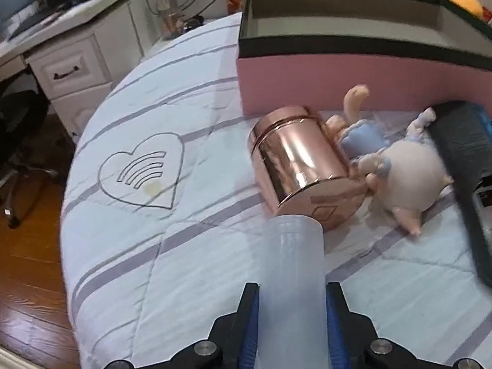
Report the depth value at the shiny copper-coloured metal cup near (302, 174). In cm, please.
roughly 12.1 centimeters
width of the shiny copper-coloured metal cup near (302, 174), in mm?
roughly 41 millimeters
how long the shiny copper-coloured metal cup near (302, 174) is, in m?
roughly 0.066 meters
